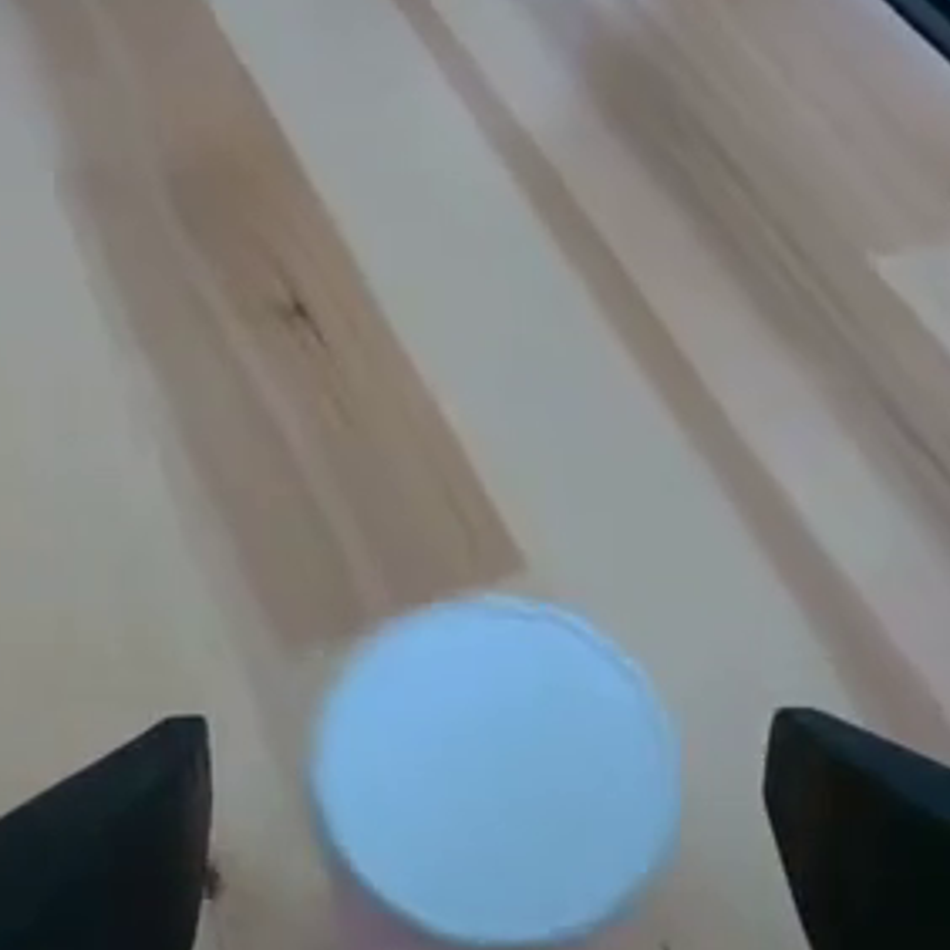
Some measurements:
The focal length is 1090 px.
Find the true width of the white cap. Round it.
About 3 cm.
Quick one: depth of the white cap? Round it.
About 8 cm.
